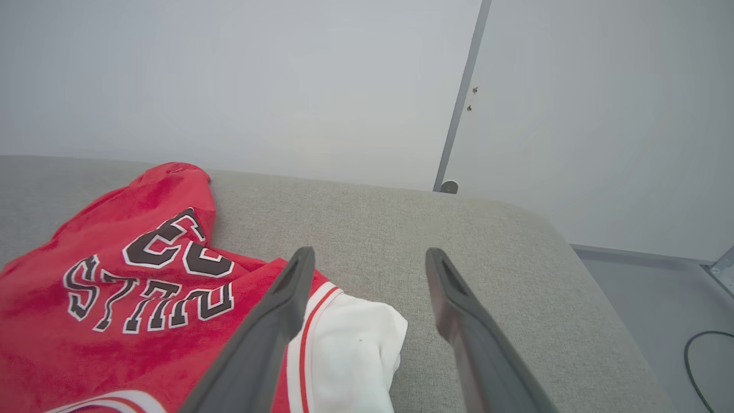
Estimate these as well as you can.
Please tell me the depth of the flat light-grey panel at [602, 114] as seen from the camera. Reply in plain English.
The distance between the lens and the flat light-grey panel at [602, 114] is 572 millimetres.

Along the viewing direction, how far away is the thin dark vertical strip at [456, 115]? Reply in plain English.
In camera coordinates, the thin dark vertical strip at [456, 115] has a depth of 572 millimetres.

How far apart, point to point, are the point at [257, 341] and the thin dark vertical strip at [456, 115]? Reply in plain English.
Measured point to point, the point at [257, 341] and the thin dark vertical strip at [456, 115] are 603 millimetres apart.

